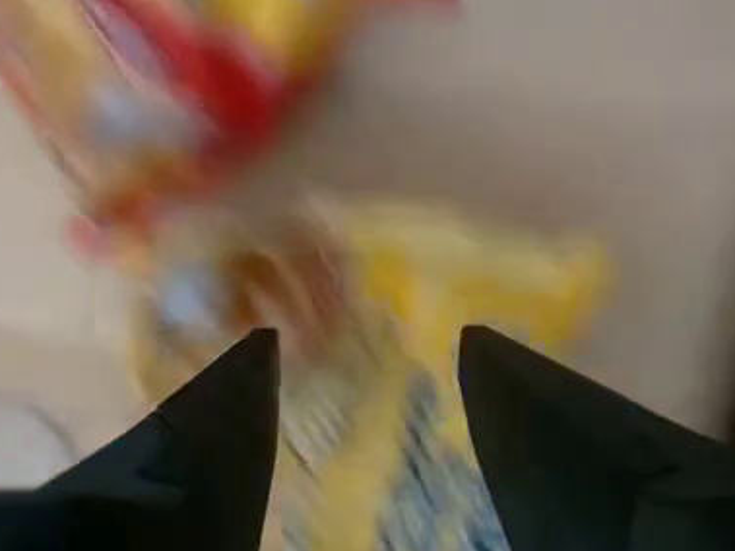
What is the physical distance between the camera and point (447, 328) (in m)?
0.184

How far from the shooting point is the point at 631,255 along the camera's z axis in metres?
0.179

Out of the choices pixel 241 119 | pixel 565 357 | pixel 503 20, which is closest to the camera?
pixel 241 119

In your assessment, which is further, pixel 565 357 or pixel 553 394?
pixel 565 357

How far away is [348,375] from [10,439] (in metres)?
0.122

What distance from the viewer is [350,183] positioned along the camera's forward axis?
18.0 cm

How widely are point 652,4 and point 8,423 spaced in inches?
9.23

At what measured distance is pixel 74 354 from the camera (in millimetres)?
200

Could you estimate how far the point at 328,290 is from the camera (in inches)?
7.31

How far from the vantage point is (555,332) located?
7.22 inches

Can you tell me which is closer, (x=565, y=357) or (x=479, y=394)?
(x=479, y=394)

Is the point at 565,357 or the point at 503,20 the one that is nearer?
the point at 503,20

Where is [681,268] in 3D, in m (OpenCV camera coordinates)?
(0.085, -0.002, 0.179)

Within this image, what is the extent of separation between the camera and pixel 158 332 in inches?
7.70

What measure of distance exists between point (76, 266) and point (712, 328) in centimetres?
18.9

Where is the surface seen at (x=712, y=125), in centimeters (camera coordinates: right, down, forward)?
(8.9, -3.9, 17.0)

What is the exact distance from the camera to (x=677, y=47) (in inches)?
6.53

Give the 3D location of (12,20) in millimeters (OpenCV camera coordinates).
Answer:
(-90, -64, 148)

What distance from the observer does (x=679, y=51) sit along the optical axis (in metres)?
0.166

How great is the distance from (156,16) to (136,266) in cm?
8.5

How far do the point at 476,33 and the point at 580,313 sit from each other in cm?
8.2

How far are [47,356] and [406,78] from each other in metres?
0.145

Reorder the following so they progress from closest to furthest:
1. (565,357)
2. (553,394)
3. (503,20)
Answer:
(553,394) → (503,20) → (565,357)
